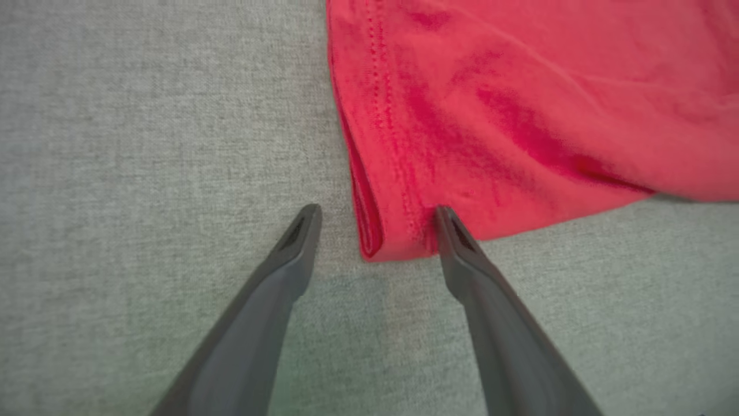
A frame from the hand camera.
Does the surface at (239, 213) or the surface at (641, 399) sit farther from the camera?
The surface at (641, 399).
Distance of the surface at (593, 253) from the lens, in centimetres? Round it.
12 cm.
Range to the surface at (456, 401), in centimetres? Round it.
10 cm.
